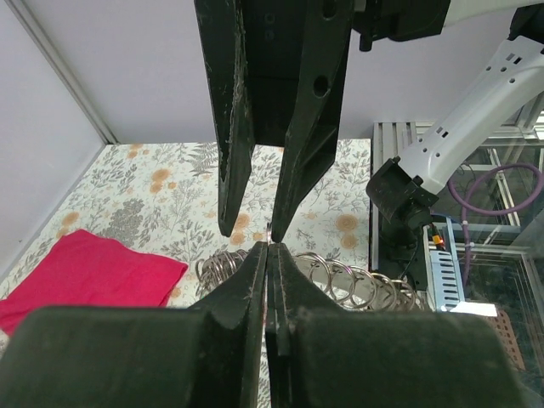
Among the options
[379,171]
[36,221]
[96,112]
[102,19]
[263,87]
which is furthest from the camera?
[96,112]

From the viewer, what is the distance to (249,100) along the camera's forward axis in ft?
0.640

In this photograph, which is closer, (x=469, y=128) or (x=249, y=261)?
(x=249, y=261)

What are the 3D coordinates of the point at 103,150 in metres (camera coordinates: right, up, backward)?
(-0.469, 0.158, -0.901)

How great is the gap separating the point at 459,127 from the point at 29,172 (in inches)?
33.24

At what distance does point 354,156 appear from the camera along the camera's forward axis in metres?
0.705

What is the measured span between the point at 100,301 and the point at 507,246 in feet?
3.553

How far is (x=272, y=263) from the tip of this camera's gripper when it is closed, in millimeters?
35

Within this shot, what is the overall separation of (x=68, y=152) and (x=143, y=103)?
22.7 cm

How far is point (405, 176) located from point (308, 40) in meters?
0.342

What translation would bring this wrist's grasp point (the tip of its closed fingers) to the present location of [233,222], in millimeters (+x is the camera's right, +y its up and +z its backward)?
(-19, 11, -36)

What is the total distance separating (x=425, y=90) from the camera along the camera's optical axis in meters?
0.684

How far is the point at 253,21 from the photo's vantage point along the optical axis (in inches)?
6.47

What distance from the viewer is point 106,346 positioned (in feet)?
0.102

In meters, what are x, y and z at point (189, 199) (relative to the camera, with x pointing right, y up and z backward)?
(-0.181, 0.020, -0.711)

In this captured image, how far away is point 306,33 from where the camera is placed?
14.5 cm

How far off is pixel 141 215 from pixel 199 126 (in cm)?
29.2

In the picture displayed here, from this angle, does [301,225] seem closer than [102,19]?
Yes

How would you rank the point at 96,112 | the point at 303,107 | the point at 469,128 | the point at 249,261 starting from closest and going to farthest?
the point at 249,261
the point at 303,107
the point at 469,128
the point at 96,112

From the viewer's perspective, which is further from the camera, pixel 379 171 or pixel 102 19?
pixel 102 19

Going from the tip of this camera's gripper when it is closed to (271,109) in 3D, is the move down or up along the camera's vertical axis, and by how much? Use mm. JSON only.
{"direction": "up", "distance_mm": 79}

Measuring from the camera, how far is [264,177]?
2.337 ft

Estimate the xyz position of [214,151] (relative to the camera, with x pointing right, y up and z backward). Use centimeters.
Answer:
(-14.5, 13.8, -80.4)

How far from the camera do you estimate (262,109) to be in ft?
0.666

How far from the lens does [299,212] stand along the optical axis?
24.94 inches

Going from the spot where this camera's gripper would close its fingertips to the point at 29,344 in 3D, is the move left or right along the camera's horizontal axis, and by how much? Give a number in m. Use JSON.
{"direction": "left", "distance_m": 0.020}

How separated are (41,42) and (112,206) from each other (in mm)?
404
